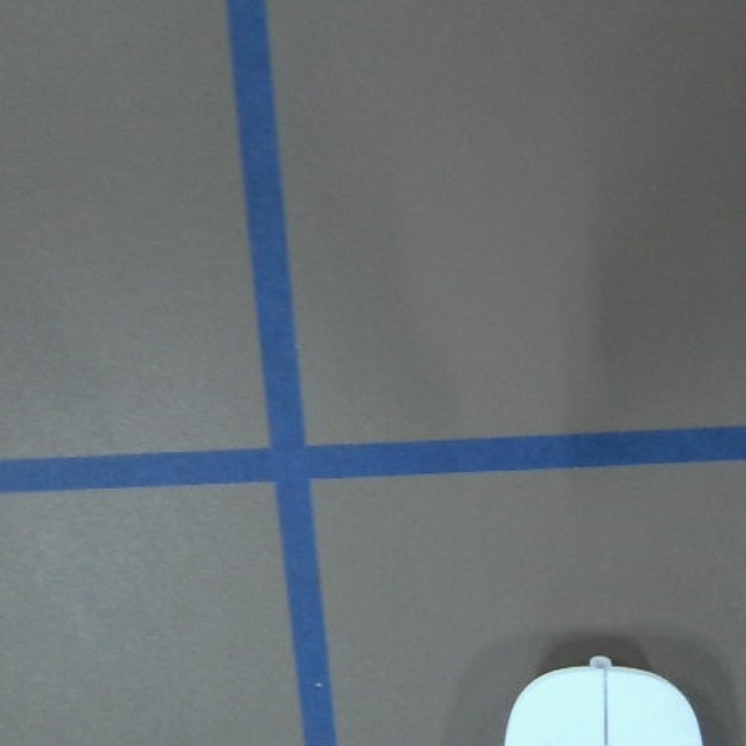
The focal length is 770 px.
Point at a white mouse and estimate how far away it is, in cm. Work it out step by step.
Location: (599, 703)
Edge pixels: (517, 701), (687, 701)
Span in pixels = 687 - 517 = 170 px
Actual span ≈ 5.2 cm
Depth = focal length × actual span / span in pixels = 770 × 5.2 / 170 = 23.6 cm
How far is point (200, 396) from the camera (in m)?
0.224
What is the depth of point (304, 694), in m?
0.241
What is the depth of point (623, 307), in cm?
21.8
